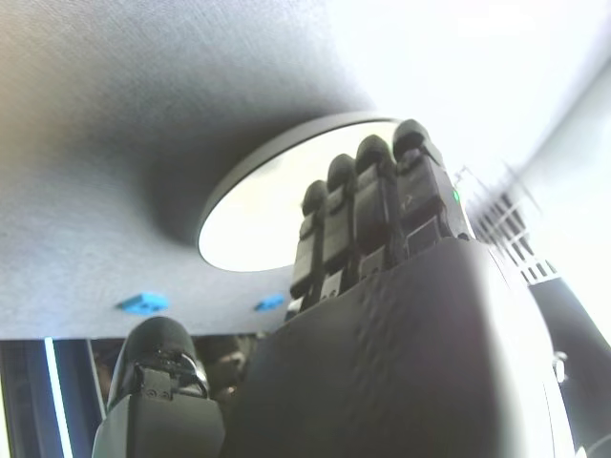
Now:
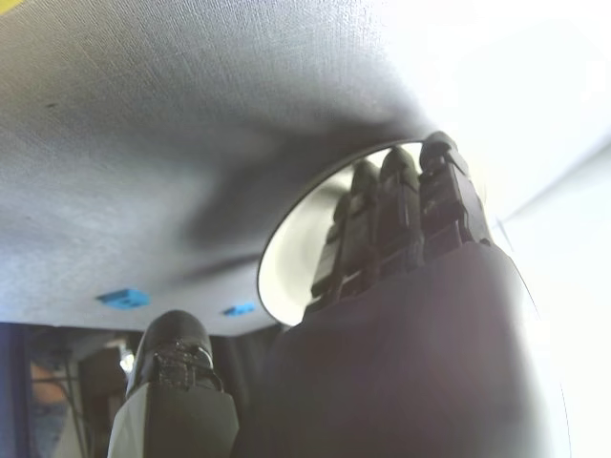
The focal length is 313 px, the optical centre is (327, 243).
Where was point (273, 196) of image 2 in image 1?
[231, 175]
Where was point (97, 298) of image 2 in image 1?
[117, 306]
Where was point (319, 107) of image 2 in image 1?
[223, 68]
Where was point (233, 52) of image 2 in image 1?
[96, 28]
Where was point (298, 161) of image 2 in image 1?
[235, 133]
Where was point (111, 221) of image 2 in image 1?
[83, 227]
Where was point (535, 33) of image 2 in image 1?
out of view
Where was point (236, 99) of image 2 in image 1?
[129, 78]
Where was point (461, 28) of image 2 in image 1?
out of view
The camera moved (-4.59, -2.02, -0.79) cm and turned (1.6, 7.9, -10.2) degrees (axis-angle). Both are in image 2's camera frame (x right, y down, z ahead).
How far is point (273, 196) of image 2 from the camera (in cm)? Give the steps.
In image 1: (231, 175)
Lens distortion: small
Without the rotation = (231, 175) rotated by (-1.6, -7.9, 10.2) degrees = (196, 160)
Shift in x = 196 - 273 = -77 px
Pixels from centre = 196 - 327 = -131 px
Depth = (focal length × move right - pixels from centre × move ahead) / shift = (313 × (-4.59) - (-131) × (-0.79)) / (-77) = (-1436.67 - 103.49) / (-77) = -1540.16 / (-77) = 20.0 cm
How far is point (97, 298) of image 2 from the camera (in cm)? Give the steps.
In image 1: (117, 306)
Lens distortion: small
Without the rotation = (117, 306) rotated by (-1.6, -7.9, 10.2) degrees = (36, 276)
Shift in x = 36 - 97 = -61 px
Pixels from centre = 36 - 327 = -291 px
Depth = (focal length × move right - pixels from centre × move ahead) / shift = (313 × (-4.59) - (-291) × (-0.79)) / (-61) = (-1436.67 - 229.89) / (-61) = -1666.56 / (-61) = 27.3 cm
